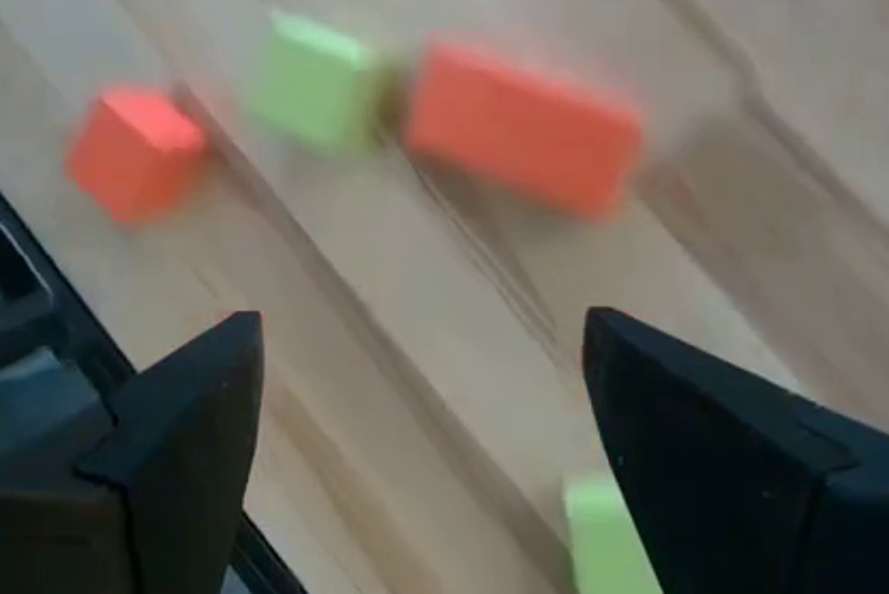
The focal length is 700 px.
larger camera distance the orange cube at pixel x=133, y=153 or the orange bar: The orange cube
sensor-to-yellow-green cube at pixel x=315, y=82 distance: 7.6 inches
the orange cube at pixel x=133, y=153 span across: 1.7 inches
